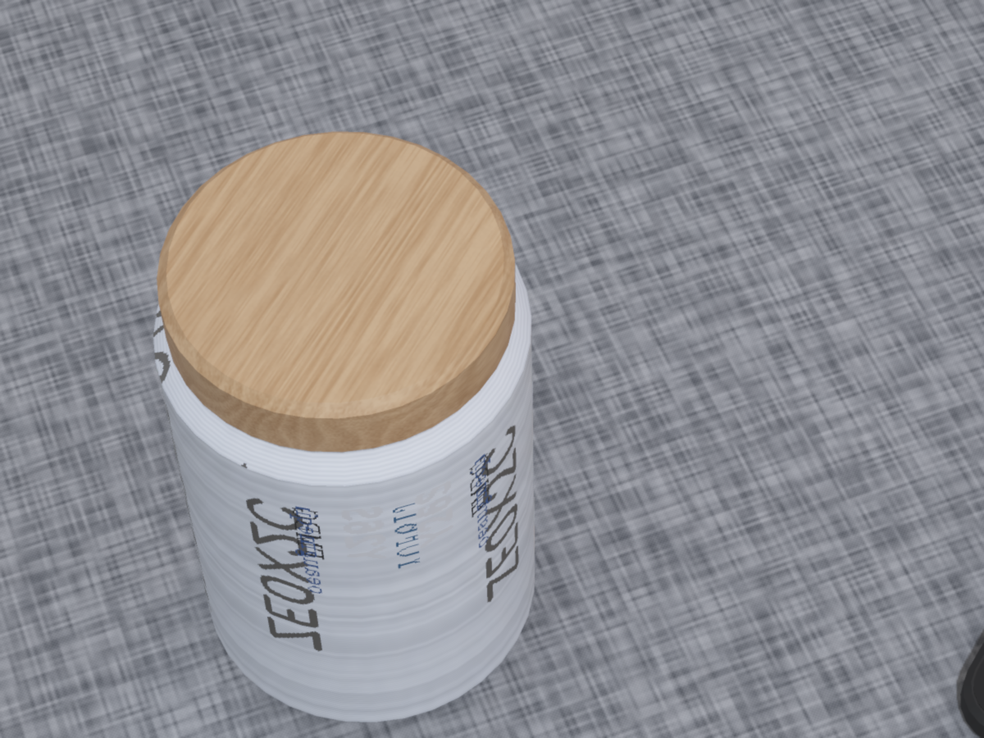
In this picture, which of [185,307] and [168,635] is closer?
[185,307]

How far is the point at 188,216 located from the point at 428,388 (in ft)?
0.196

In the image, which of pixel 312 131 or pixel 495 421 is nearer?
pixel 495 421

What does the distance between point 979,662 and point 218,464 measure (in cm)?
17.6

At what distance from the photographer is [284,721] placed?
570mm

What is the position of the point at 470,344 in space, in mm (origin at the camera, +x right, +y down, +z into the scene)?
(-4, -4, 479)

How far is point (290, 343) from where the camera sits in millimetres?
480

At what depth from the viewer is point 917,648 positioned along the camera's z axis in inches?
22.73

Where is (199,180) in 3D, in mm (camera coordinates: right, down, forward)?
(-72, -47, 656)

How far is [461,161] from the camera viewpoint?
0.658 meters

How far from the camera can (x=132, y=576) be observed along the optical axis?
0.592 m

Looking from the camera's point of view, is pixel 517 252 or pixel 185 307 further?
pixel 517 252

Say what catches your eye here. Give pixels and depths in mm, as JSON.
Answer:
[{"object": "jar", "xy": [353, 421], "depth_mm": 474}]

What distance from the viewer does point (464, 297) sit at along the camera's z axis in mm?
485

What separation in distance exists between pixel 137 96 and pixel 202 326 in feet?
0.665

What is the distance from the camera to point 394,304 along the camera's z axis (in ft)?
1.589

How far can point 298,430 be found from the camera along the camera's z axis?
18.78 inches

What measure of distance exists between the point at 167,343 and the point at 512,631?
11.4cm
